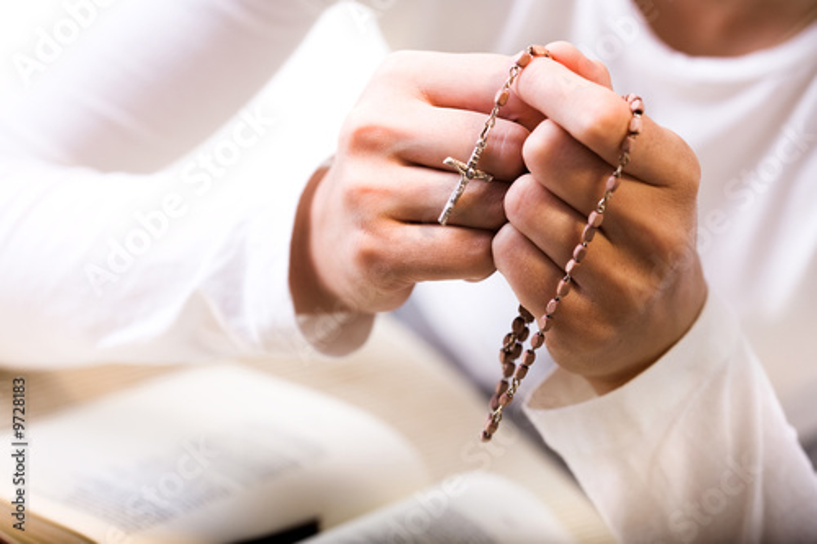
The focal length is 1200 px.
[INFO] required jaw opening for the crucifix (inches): 0.7
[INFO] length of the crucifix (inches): 1.1
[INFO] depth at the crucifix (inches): 16.4
